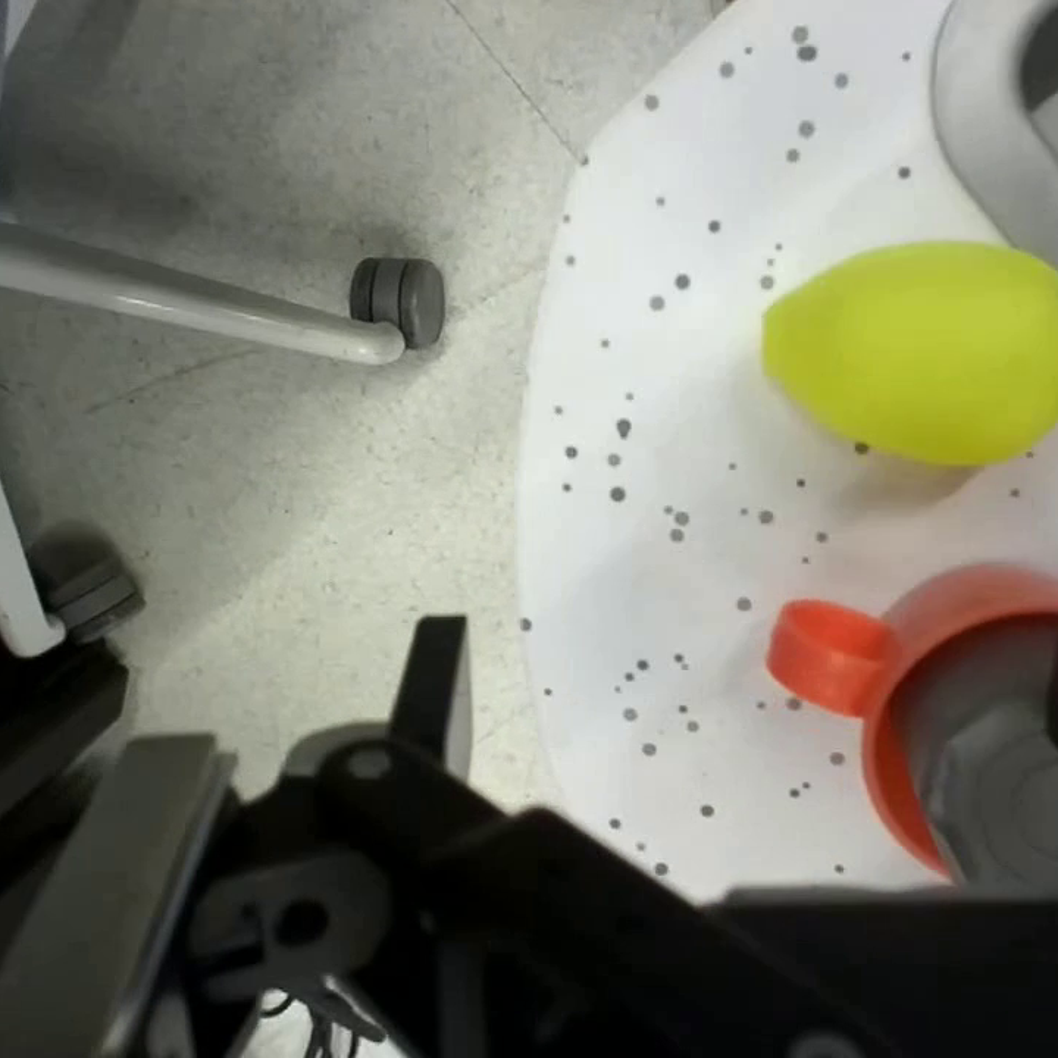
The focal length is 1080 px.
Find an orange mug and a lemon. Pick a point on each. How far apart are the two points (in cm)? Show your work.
Orange mug: pixel (842, 651), depth: about 19.3 cm
Lemon: pixel (933, 350), depth: about 17.7 cm
Gap in the image plane: about 5.3 cm
Depth gap = 19.3 - 17.7 = 1.6 cm
Distance = sqrt(gap in the image plane^2 + depth gap^2) = sqrt(5.3^2 + 1.6^2) = 5.5 cm
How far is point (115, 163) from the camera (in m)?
0.798
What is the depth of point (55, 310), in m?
0.844
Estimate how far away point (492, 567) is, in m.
0.833
